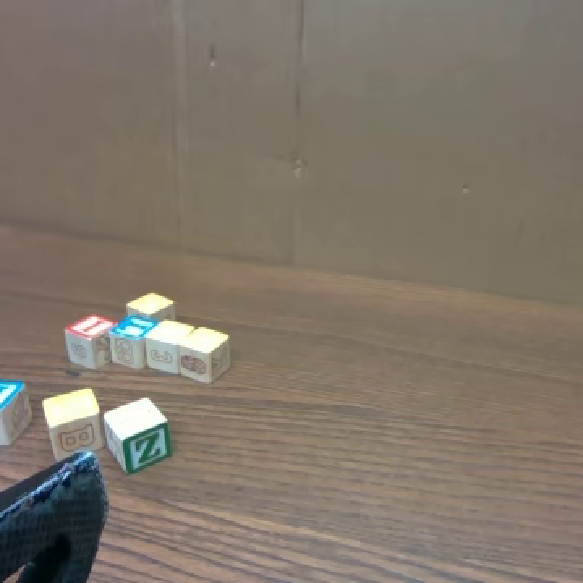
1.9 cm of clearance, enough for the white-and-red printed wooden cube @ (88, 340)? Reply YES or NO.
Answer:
NO.
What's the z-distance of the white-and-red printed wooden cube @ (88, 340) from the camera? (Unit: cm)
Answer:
~41.5 cm.
